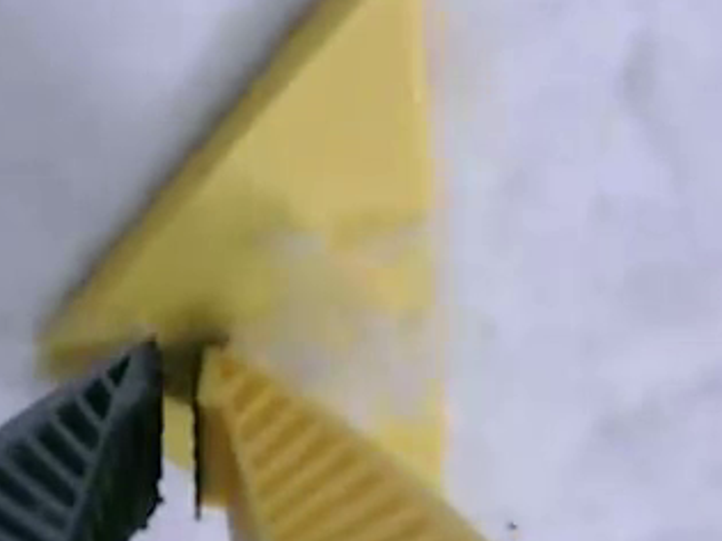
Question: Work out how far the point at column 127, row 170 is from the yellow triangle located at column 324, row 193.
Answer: 2.1 cm.

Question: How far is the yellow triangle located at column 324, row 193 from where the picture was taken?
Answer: 10.6 cm.

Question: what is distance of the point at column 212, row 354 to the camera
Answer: 11.5 cm.

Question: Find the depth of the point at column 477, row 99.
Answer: 10.7 cm.

